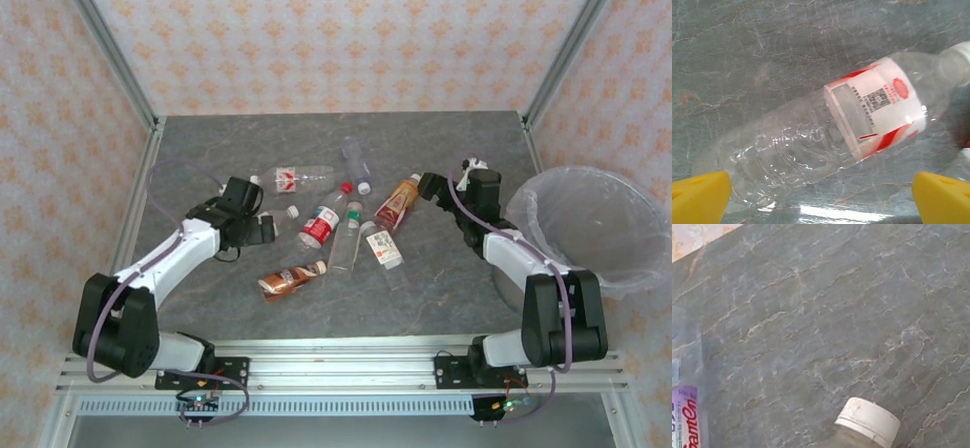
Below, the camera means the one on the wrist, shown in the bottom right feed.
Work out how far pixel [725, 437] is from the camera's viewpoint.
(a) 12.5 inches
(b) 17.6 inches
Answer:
(a)
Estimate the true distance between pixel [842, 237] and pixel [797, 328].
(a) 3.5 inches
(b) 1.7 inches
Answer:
(a)
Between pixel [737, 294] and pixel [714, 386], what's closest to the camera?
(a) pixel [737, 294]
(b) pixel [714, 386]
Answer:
(b)
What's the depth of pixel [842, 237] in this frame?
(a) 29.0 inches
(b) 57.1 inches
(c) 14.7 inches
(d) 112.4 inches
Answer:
(c)
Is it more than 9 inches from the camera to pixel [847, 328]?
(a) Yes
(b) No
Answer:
(a)
